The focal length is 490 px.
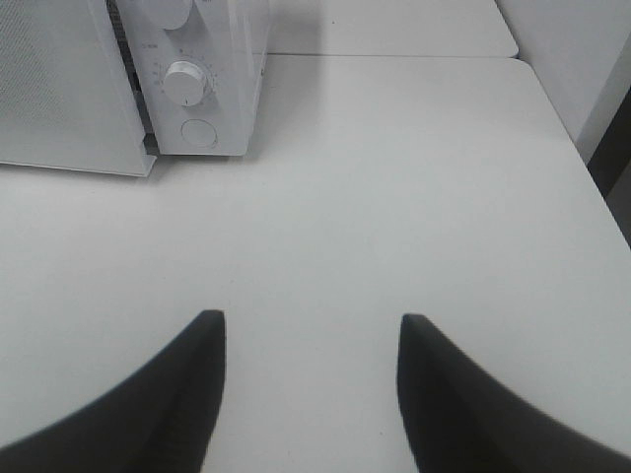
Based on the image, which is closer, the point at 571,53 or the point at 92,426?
the point at 92,426

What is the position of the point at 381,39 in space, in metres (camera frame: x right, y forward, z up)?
(0.090, 0.696, 0.251)

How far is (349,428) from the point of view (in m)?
0.344

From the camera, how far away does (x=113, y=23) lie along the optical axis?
0.422 m

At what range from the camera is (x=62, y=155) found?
0.517 meters

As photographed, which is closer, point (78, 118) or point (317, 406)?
point (317, 406)

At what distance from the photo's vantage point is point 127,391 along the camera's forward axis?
0.263ft

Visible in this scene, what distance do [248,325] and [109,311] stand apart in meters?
0.117

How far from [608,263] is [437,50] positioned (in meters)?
0.370

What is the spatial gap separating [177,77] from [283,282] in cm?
20.2

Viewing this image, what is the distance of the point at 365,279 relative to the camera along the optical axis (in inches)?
16.80

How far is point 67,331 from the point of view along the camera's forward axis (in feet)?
1.308

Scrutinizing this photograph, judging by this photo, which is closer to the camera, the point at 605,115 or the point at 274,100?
the point at 605,115

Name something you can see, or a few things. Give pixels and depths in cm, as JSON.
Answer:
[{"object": "table", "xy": [393, 197], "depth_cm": 49.1}]

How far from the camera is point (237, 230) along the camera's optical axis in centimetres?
46.7

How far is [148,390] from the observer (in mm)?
80

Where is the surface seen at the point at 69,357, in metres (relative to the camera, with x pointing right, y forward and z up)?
(-0.190, 0.383, -0.107)

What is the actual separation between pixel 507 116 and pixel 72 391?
1.681 feet
